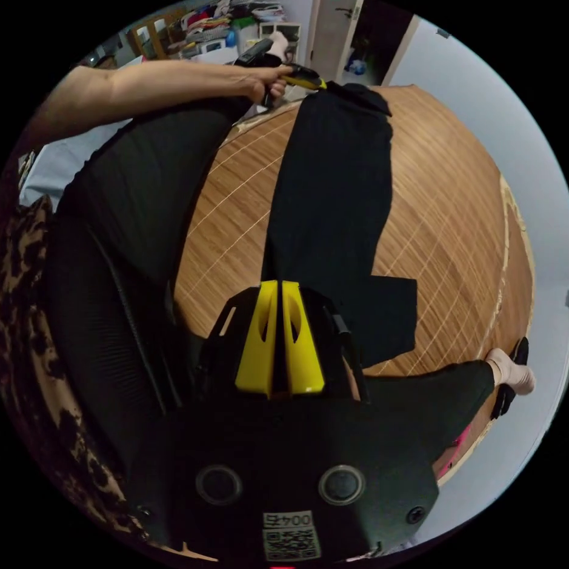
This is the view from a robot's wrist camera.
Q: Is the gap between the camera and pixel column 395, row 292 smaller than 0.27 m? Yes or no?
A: No.
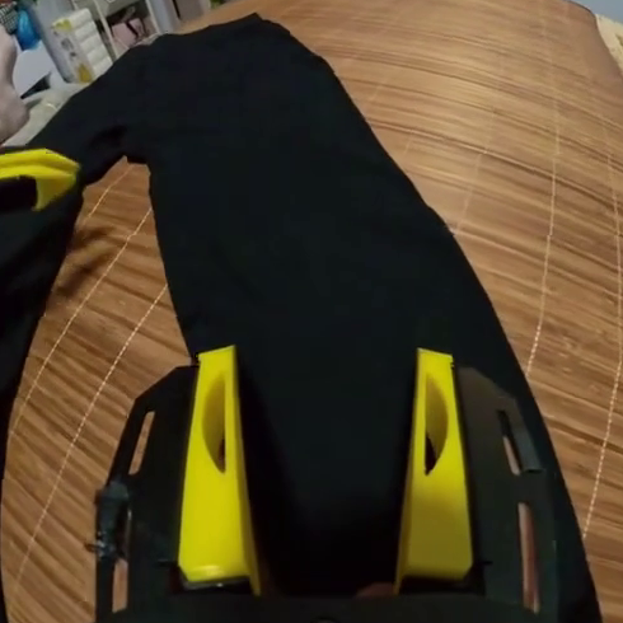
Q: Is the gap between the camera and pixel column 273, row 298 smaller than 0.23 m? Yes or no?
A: No.
